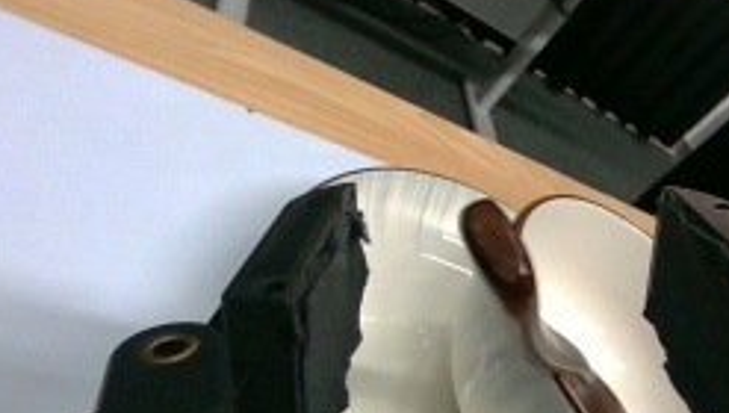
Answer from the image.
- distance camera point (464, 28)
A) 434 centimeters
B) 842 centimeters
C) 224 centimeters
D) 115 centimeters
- C
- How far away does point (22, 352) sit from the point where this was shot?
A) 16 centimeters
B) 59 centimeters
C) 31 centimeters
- A
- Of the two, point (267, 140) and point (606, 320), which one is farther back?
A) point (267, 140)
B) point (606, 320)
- A
